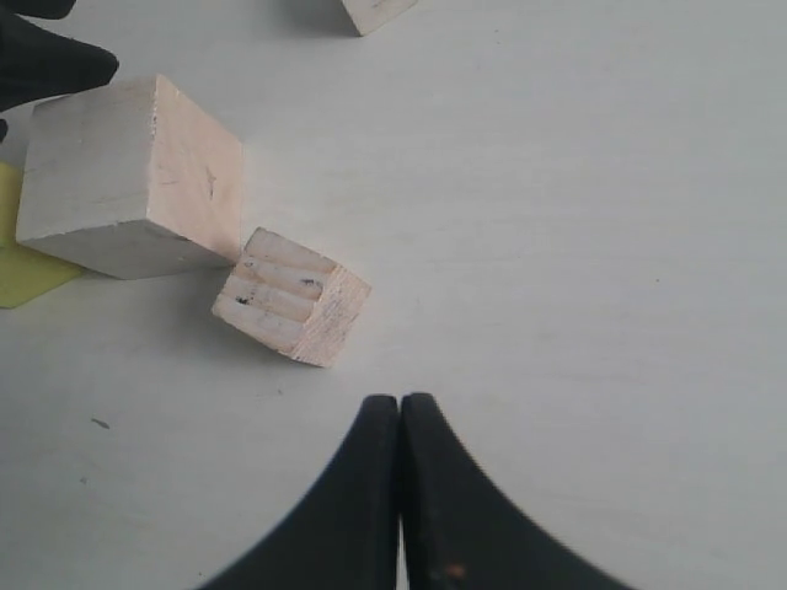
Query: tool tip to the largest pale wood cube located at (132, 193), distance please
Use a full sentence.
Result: Measured at the fingertips, my distance to the largest pale wood cube located at (132, 193) is 222 millimetres.
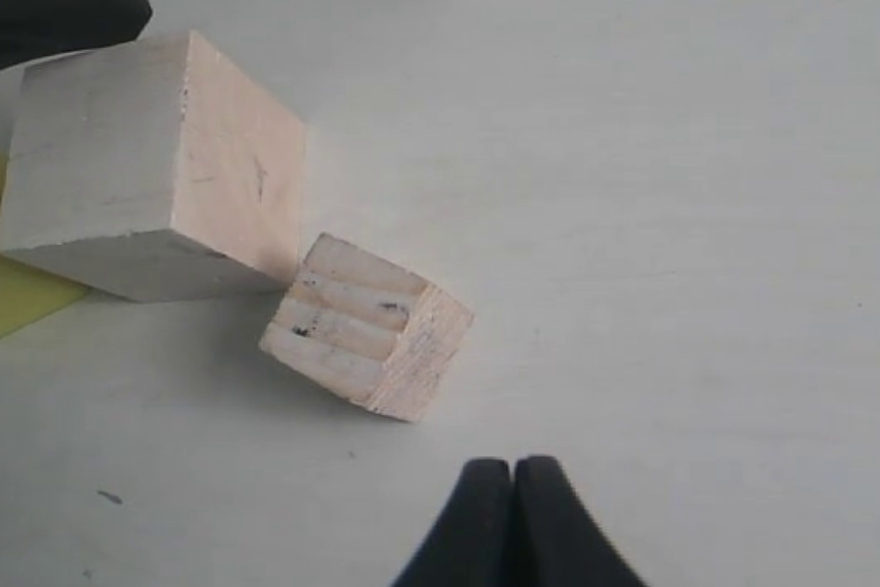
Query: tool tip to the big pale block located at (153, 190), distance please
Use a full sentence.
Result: Measured at the fingertips, my distance to the big pale block located at (153, 190) is 221 millimetres.
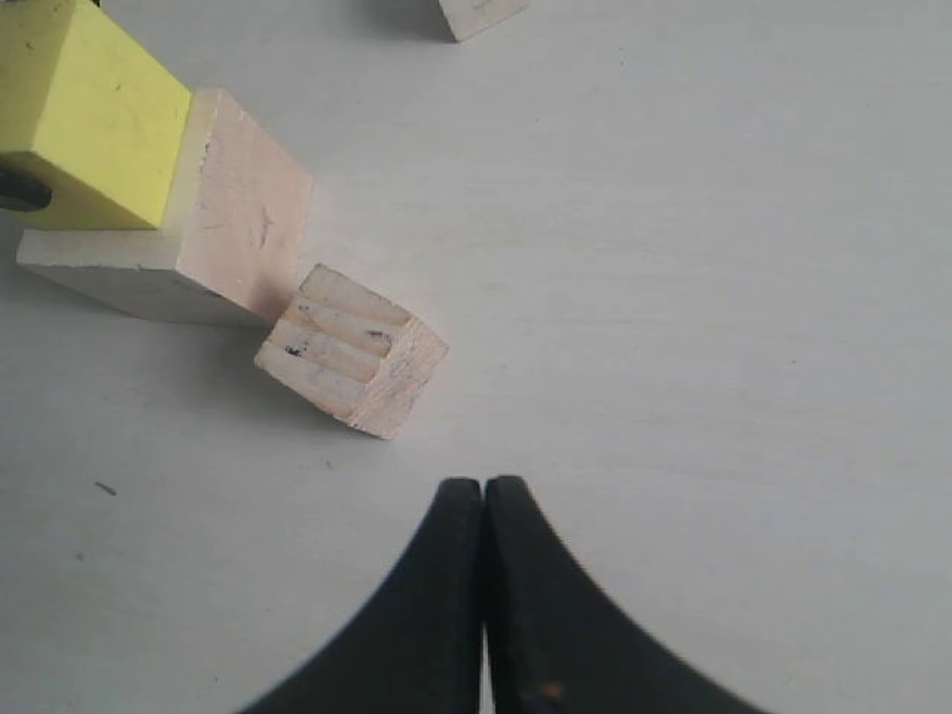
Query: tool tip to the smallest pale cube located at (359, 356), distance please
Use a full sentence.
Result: Measured at the fingertips, my distance to the smallest pale cube located at (359, 356) is 171 millimetres.
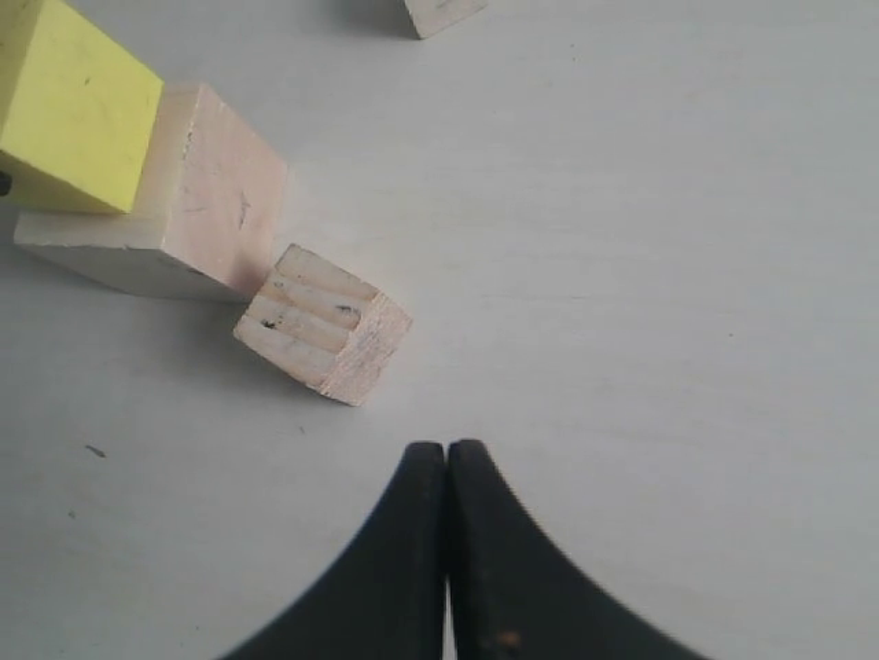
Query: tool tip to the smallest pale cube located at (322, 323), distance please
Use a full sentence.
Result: Measured at the fingertips, my distance to the smallest pale cube located at (322, 323) is 175 millimetres.
